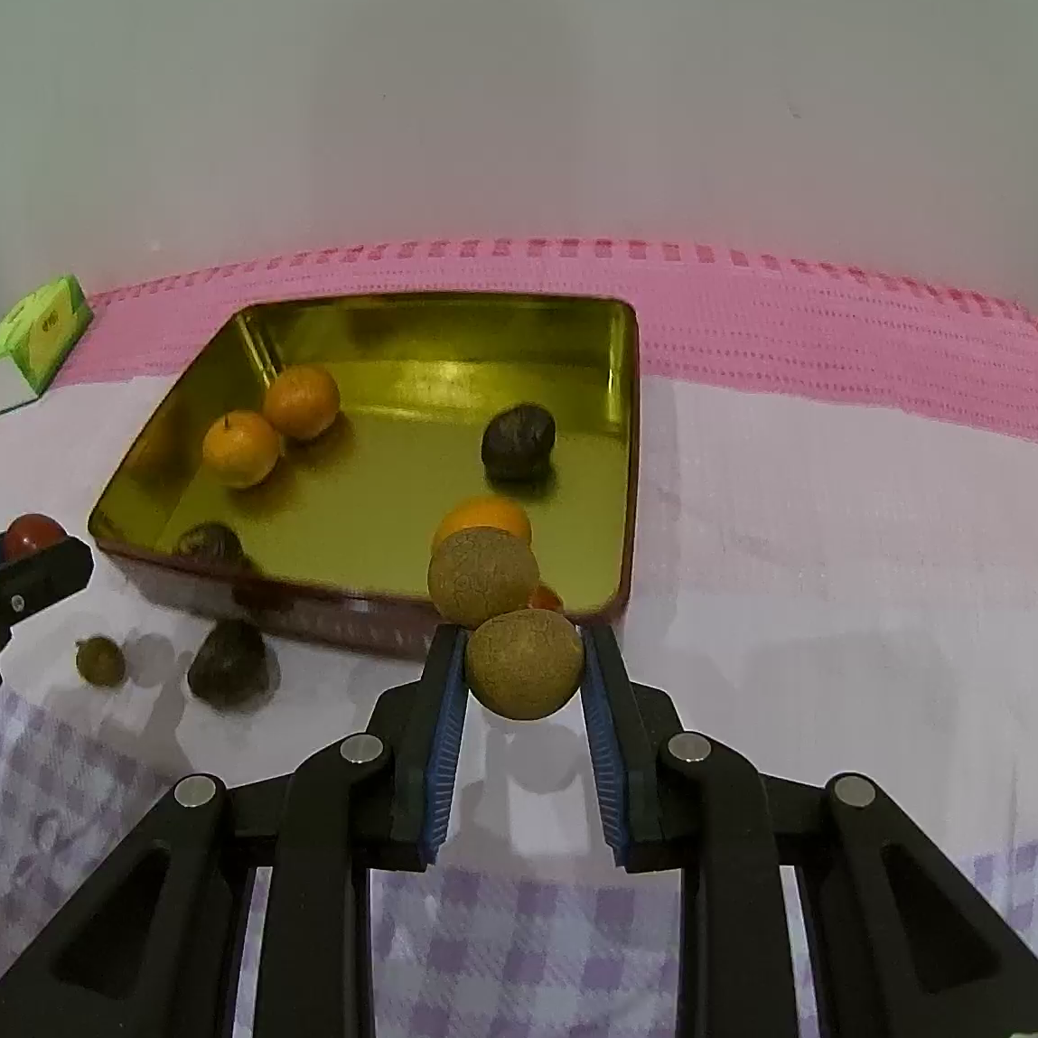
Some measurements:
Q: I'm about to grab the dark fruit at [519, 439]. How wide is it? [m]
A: Roughly 0.033m.
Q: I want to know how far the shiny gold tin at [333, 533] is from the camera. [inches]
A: 9.8in.
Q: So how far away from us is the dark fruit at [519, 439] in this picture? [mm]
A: 246mm from the camera.
